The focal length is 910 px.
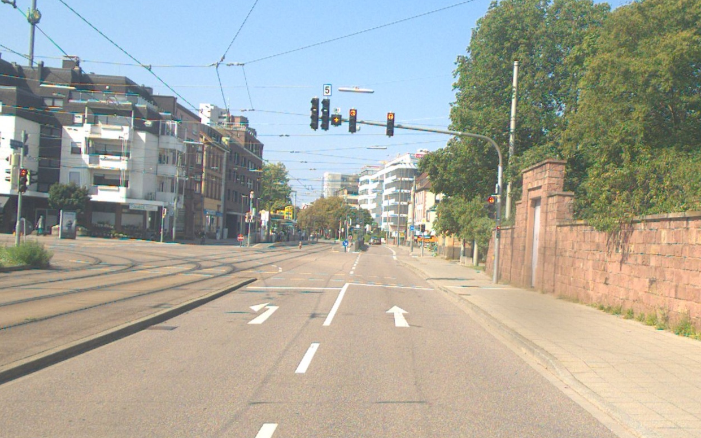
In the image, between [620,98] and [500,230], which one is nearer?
[620,98]

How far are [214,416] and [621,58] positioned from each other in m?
28.7

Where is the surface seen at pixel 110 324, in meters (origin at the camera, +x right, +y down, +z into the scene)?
(-3.76, 1.60, 14.75)

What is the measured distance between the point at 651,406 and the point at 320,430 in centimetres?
329

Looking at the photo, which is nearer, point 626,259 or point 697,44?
point 626,259

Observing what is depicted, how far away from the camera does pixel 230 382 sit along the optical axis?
9.75 m

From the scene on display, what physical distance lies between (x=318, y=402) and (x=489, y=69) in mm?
38428

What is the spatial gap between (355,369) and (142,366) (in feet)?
8.29

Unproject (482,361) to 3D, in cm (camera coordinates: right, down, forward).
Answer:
(168, 174, 1155)

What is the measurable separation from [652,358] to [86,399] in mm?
6766

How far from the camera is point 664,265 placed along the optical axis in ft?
52.4

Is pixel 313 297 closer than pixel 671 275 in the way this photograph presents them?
No

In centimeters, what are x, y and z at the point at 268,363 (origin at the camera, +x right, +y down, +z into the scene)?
(-100, 169, 1126)

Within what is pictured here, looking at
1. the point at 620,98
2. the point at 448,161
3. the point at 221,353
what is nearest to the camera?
the point at 221,353

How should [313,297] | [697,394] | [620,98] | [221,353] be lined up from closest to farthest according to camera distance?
[697,394] → [221,353] → [313,297] → [620,98]

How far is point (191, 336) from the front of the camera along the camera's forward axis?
47.3 feet

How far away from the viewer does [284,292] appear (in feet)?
81.4

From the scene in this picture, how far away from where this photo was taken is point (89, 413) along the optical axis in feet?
26.7

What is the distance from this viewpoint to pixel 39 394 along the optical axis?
9.08 m

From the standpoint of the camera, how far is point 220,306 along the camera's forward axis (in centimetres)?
2016

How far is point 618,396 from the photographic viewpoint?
29.2 ft

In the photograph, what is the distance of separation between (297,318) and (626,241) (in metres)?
6.95

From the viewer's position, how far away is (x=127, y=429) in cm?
737
